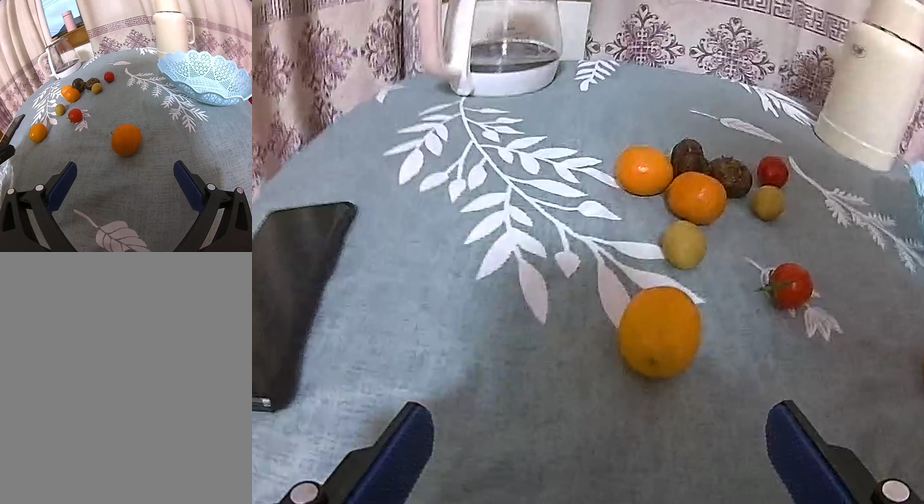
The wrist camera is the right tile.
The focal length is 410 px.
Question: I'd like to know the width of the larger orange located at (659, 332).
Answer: 3.7 cm, roughly.

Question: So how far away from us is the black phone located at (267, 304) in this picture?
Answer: The black phone located at (267, 304) sits about 16.6 cm away.

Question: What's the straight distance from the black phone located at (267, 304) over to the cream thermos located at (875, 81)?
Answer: The distance is about 61.4 cm.

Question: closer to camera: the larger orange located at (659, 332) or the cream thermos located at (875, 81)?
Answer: It's the larger orange.

